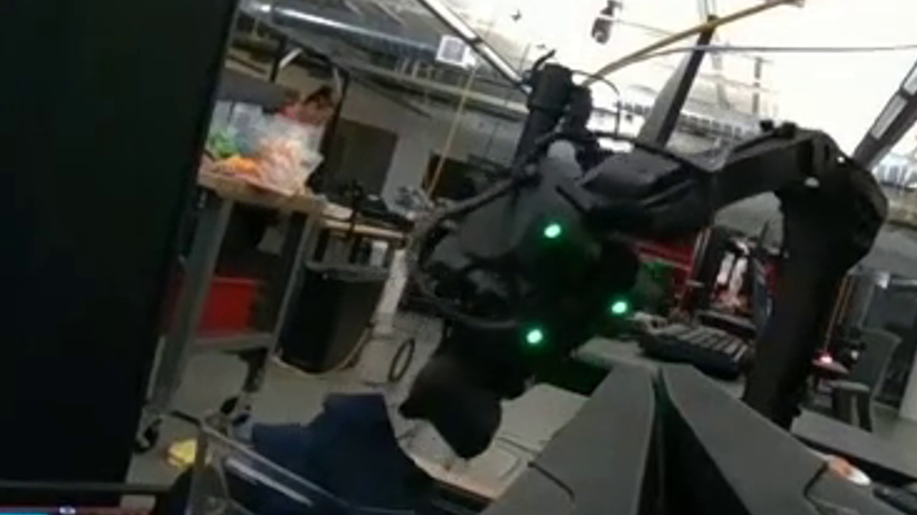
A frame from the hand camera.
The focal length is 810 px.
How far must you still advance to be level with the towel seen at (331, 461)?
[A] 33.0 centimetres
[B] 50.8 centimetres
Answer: [A]
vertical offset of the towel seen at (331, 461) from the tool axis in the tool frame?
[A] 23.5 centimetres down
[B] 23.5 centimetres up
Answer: [A]
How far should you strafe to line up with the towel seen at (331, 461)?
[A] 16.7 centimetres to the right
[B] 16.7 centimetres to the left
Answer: [B]
